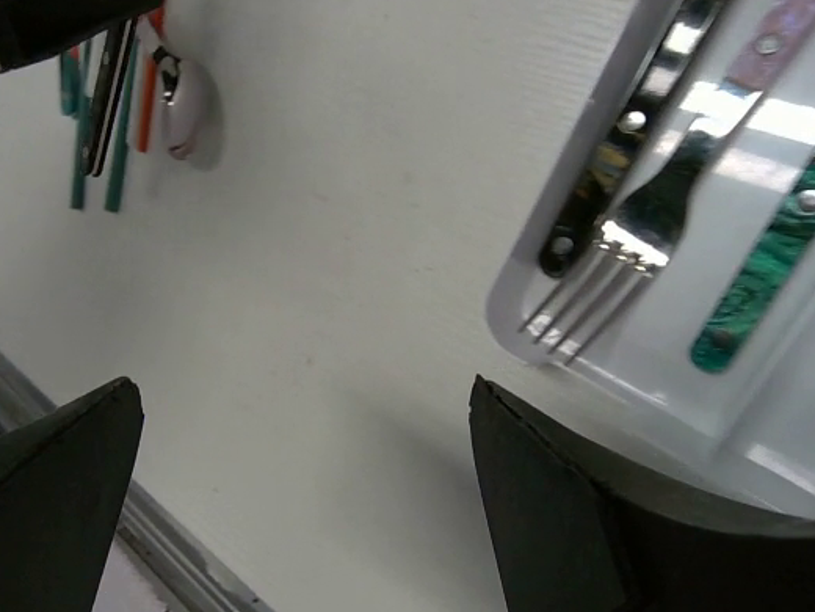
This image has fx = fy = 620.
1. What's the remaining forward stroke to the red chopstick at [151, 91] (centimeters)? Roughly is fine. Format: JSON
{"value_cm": 25}
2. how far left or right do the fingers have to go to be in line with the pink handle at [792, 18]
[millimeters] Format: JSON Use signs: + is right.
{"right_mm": 140}
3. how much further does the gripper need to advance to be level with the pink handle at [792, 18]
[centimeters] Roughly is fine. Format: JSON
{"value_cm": 10}
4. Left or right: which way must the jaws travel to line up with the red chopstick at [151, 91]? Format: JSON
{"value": "left"}
